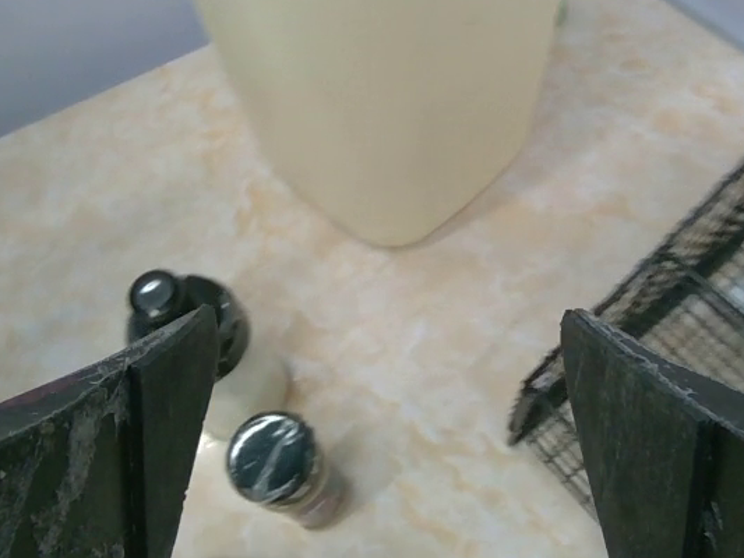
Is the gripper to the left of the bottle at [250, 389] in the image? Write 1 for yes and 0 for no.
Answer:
0
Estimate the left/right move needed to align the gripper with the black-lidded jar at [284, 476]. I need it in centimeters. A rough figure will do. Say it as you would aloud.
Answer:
Left: five centimetres
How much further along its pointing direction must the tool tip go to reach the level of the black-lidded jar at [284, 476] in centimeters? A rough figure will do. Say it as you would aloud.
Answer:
One centimetre
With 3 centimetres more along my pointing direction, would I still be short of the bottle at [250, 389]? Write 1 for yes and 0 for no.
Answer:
1
